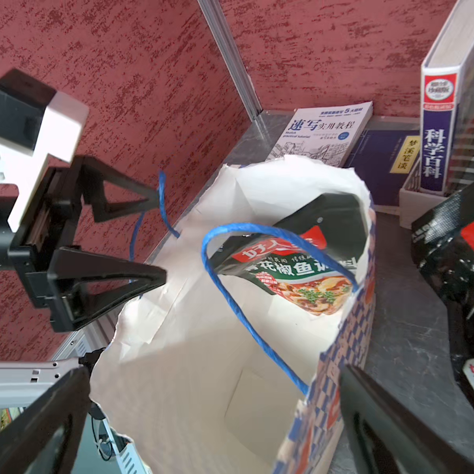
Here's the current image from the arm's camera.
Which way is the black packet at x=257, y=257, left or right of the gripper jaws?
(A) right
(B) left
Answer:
(A) right
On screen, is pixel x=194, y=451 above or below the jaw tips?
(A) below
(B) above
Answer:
(A) below
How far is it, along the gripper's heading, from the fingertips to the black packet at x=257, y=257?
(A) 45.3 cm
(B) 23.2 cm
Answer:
(B) 23.2 cm
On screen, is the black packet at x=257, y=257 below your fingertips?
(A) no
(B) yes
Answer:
(A) no
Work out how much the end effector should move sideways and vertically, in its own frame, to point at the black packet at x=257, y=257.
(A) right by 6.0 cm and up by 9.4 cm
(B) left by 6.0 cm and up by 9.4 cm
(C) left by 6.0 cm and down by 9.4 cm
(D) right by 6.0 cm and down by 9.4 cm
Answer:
(D) right by 6.0 cm and down by 9.4 cm
